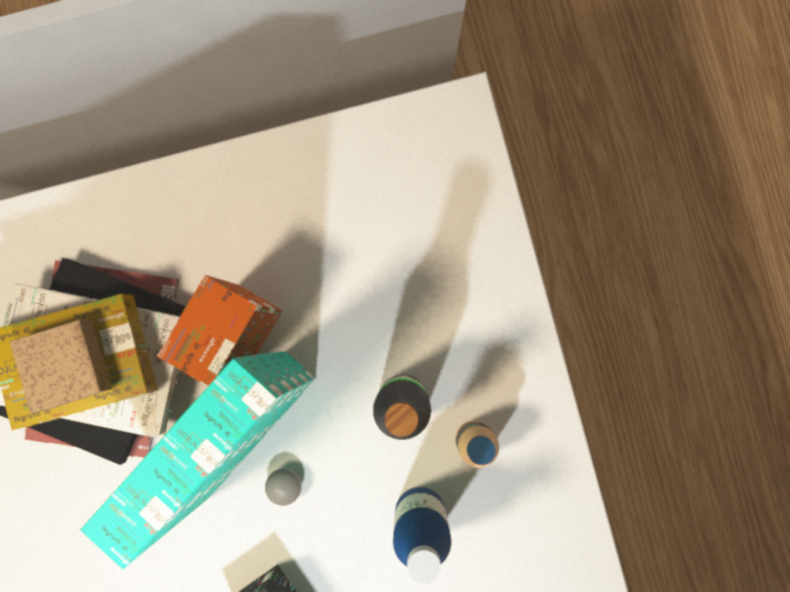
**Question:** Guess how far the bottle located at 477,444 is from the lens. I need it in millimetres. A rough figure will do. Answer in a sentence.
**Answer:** Its depth is about 883 mm.

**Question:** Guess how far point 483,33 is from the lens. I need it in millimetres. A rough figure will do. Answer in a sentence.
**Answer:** Its depth is about 1861 mm.

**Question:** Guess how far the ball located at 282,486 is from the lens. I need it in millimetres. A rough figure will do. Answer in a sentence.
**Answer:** Its depth is about 941 mm.

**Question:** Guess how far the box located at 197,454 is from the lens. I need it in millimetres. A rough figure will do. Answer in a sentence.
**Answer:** Its depth is about 691 mm.

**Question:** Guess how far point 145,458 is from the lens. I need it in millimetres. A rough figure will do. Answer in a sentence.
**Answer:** Its depth is about 691 mm.

